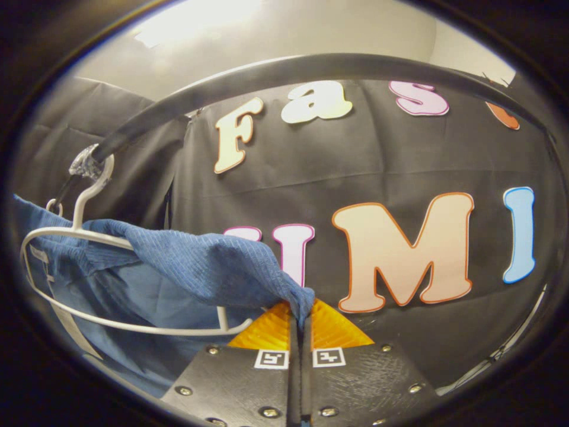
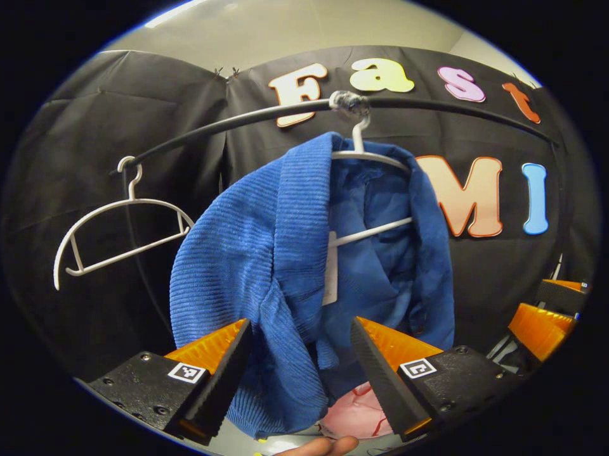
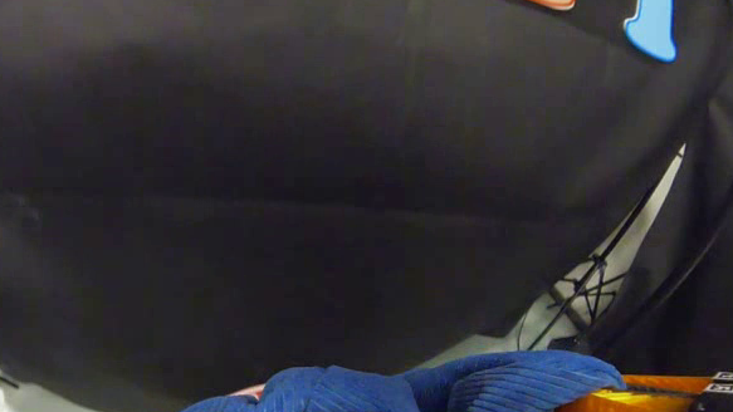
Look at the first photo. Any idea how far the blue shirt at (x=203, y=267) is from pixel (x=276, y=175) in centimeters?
Around 48.9 cm.
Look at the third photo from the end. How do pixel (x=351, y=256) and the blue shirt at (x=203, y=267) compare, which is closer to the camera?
The blue shirt at (x=203, y=267).
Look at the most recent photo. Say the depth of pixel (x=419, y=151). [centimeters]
Around 49.5 cm.
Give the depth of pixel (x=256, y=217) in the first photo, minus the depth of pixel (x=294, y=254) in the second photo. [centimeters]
42.7 cm.
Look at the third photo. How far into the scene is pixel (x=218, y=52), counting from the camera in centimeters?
Around 36.2 cm.
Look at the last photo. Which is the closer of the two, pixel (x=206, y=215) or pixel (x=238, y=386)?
Pixel (x=206, y=215).
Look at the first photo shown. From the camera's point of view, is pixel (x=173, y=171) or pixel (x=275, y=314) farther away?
Pixel (x=173, y=171).
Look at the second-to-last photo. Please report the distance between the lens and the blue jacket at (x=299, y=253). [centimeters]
Around 14.4 cm.
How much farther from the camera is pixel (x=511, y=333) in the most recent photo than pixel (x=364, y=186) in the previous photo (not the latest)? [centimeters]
106.0 cm.
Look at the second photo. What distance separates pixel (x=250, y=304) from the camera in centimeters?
Around 13.6 cm.
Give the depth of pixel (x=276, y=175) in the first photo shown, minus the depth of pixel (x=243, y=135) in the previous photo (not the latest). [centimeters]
-18.8 cm.
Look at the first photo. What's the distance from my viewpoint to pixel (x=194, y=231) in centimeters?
Around 69.3 cm.
